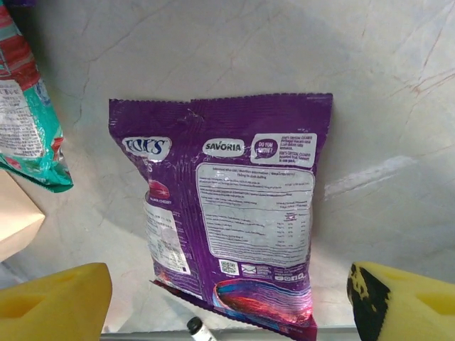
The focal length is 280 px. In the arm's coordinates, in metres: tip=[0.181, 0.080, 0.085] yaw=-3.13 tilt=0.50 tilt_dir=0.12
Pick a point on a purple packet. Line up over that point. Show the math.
Purple packet: pixel (226, 165)
Spot straight below the gripper: (279, 198)
Offset right in the image: about -0.028 m
Offset up in the image: about 0.012 m
Image right, in the arm's axes = (cos(yaw), sin(yaw)) = (cos(-3.13), sin(-3.13)) = (-1.000, -0.012)
Image up, in the arm's axes = (-sin(yaw), cos(yaw)) = (0.012, -1.000)
Move = offset right * image right + offset up * image up = -0.028 * (-1.000, -0.012) + 0.012 * (0.012, -1.000) = (0.028, -0.012) m
Goal = tip + move = (0.181, 0.080) + (0.028, -0.012) = (0.209, 0.068) m
Length of the move = sqrt(0.028^2 + (-0.012)^2) = 0.030 m
Lined up before moving (within 0.02 m)? 0.030 >= 0.02, so no
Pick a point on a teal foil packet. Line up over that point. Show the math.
Teal foil packet: pixel (30, 131)
Spot straight below the gripper: (279, 198)
Offset right in the image: about -0.189 m
Offset up in the image: about 0.005 m
Image right, in the arm's axes = (cos(yaw), sin(yaw)) = (cos(-3.13), sin(-3.13)) = (-1.000, -0.012)
Image up, in the arm's axes = (-sin(yaw), cos(yaw)) = (0.012, -1.000)
Move = offset right * image right + offset up * image up = -0.189 * (-1.000, -0.012) + 0.005 * (0.012, -1.000) = (0.189, -0.003) m
Goal = tip + move = (0.181, 0.080) + (0.189, -0.003) = (0.370, 0.077) m
Length of the move = sqrt(0.189^2 + (-0.003)^2) = 0.189 m
Lined up before moving (within 0.02 m)? 0.189 >= 0.02, so no
